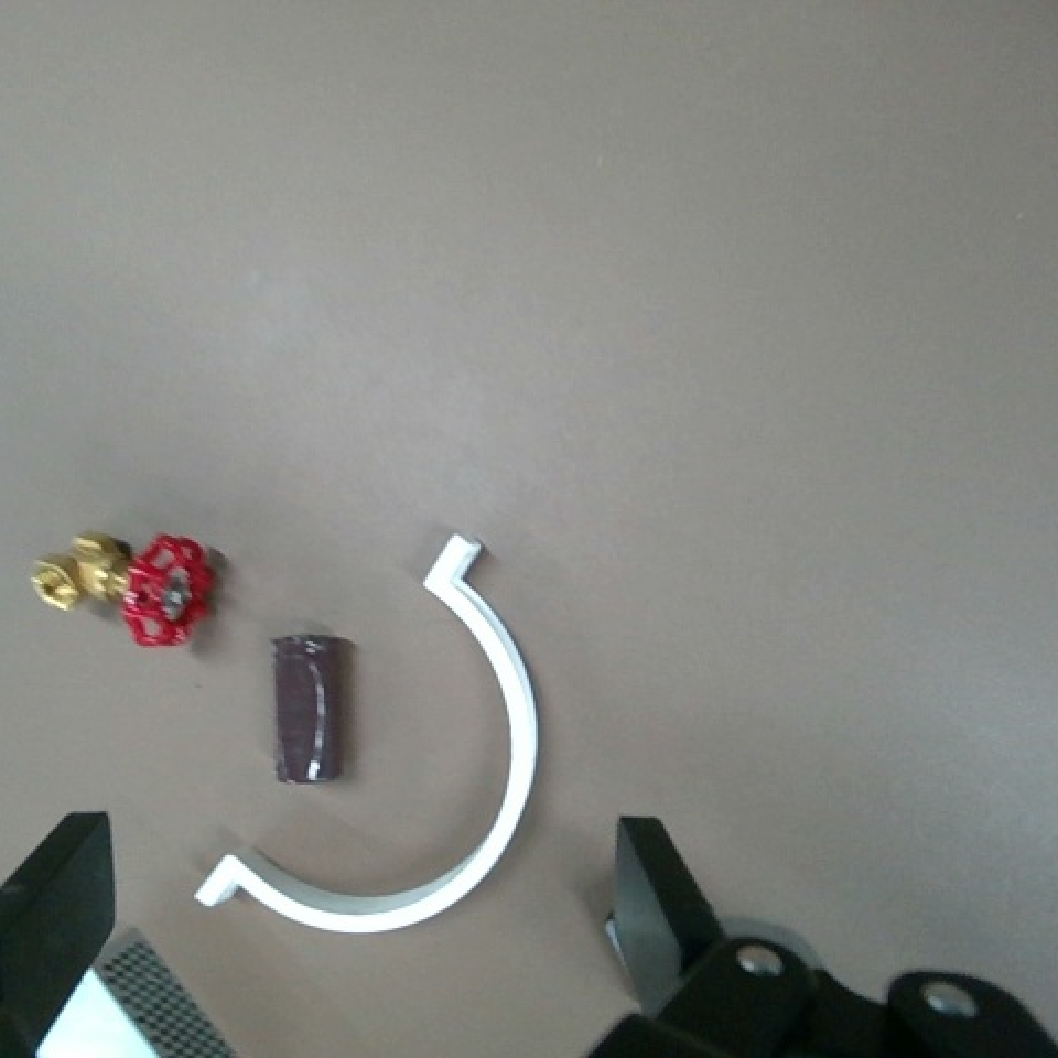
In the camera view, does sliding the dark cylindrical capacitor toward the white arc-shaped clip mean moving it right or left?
right
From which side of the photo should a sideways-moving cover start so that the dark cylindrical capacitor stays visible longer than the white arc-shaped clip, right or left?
right
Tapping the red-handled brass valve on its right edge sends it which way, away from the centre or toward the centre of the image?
away from the centre
